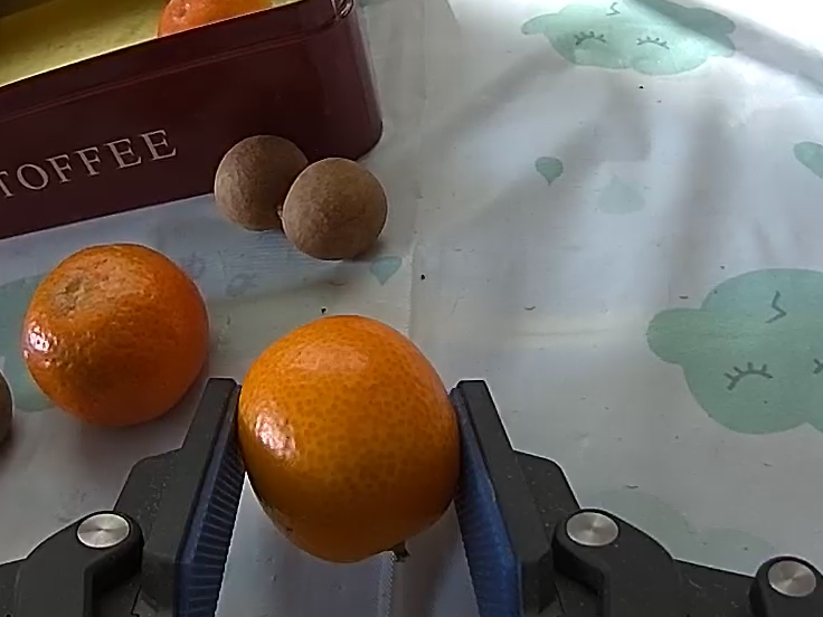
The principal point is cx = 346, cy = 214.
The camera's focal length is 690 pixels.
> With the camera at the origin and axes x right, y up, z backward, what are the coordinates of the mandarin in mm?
(0, -30, -95)
